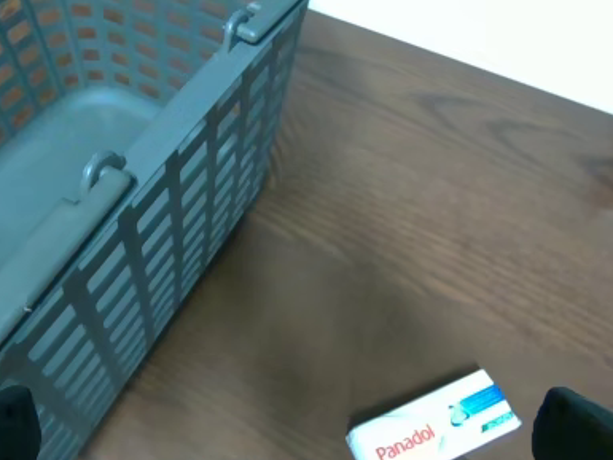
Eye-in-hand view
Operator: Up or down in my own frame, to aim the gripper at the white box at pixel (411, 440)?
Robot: Down
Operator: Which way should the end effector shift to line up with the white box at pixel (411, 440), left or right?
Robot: Right
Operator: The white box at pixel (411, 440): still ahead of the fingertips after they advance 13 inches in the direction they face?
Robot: No
